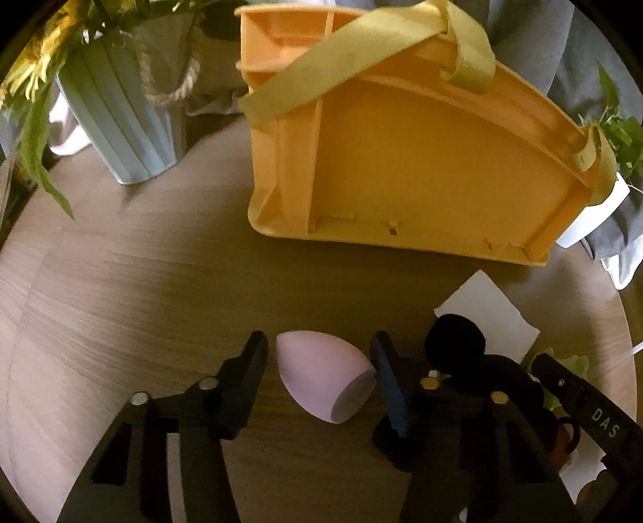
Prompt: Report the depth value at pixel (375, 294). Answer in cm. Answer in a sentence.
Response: That's 15.4 cm.

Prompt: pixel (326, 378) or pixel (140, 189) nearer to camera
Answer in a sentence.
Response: The nearer one is pixel (326, 378).

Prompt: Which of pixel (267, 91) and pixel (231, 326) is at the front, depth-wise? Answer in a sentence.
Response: Pixel (267, 91) is the nearer one.

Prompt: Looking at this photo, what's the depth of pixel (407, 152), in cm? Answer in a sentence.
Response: The depth is 11.4 cm.

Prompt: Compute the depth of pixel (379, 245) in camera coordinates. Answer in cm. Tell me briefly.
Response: About 16.1 cm.

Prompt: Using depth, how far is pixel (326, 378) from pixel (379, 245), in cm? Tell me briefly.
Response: Somewhere around 9.8 cm.

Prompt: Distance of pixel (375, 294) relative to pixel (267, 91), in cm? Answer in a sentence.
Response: The distance is about 12.8 cm.

